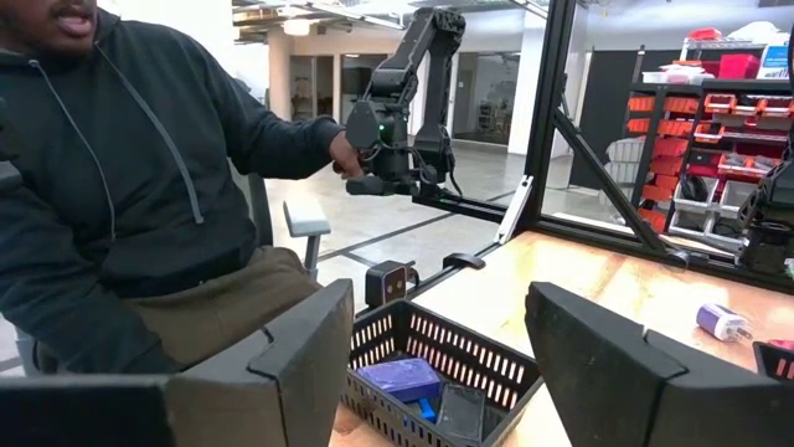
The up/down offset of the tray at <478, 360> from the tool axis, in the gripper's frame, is 0.171 m down.
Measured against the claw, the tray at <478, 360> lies right.
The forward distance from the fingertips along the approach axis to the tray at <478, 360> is 0.184 m.
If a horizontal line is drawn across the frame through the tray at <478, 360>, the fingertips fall above it.
